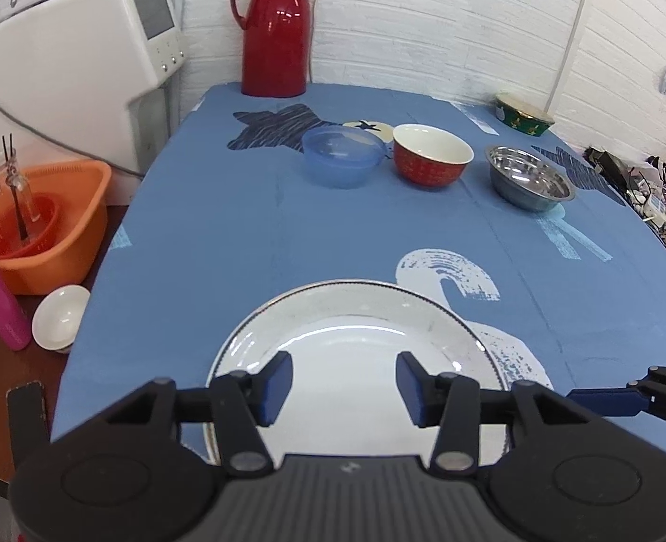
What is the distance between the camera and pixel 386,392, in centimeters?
It's 22.2cm away.
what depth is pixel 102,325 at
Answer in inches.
Maybe 9.6in.
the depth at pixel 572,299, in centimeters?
Roughly 32.4cm.
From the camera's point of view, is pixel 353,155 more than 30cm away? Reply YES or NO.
YES
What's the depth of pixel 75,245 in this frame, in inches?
The camera is 16.7in from pixel 75,245.
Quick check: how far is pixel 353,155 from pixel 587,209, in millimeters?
I get 414mm.
